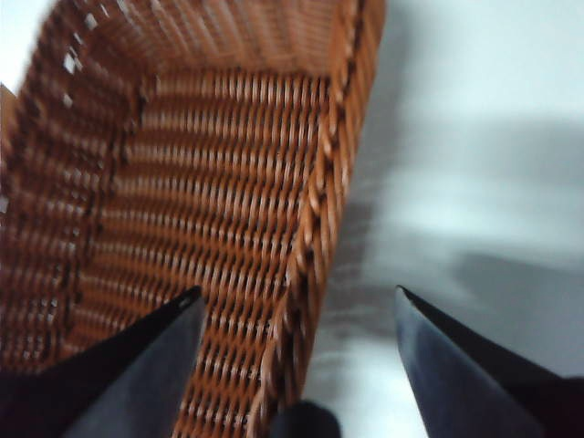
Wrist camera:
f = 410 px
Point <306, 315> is 6 cm above the tabletop.
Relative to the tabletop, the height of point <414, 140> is 0 cm.
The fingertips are 9 cm off the tabletop.
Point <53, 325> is 3 cm above the tabletop.
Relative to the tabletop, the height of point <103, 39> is 4 cm.
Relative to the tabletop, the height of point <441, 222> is 0 cm.
